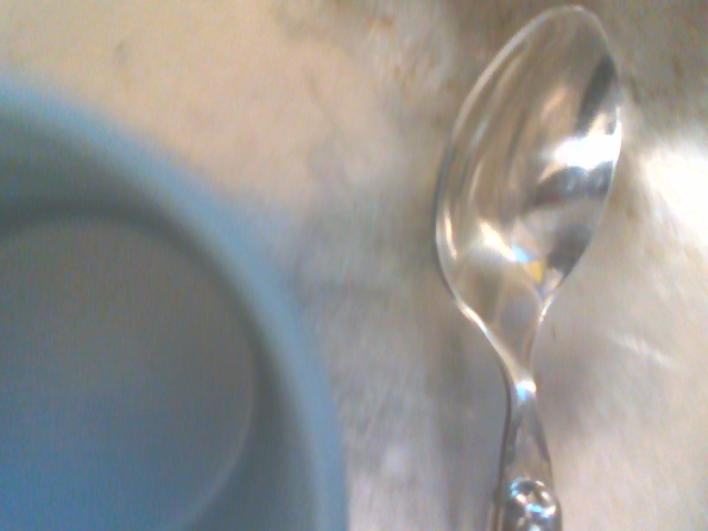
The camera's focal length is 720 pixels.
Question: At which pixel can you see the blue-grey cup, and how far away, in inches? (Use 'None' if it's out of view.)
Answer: (137, 333), 6.1 in

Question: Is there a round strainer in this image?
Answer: nope

